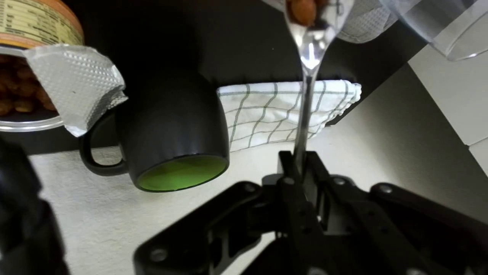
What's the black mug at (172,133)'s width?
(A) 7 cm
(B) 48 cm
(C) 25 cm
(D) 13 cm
D
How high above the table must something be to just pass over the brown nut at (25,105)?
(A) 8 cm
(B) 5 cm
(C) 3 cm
B
